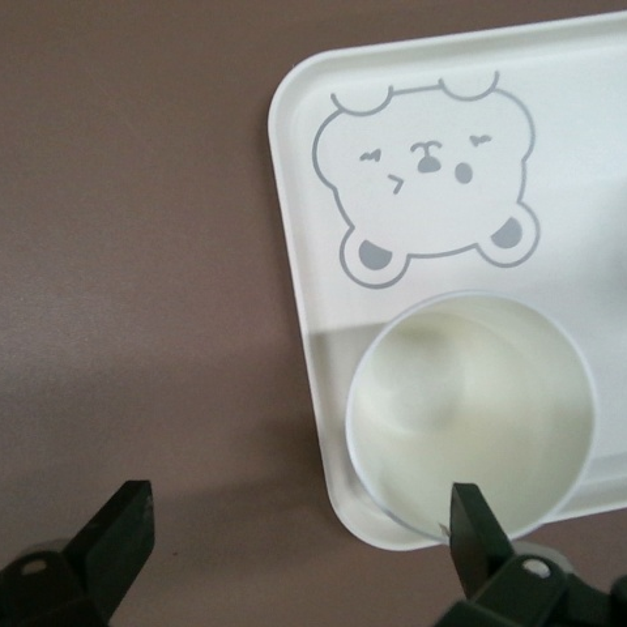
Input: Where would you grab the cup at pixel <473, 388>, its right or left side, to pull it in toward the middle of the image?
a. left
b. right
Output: a
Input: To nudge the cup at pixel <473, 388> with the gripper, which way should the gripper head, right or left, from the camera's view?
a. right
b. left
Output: a
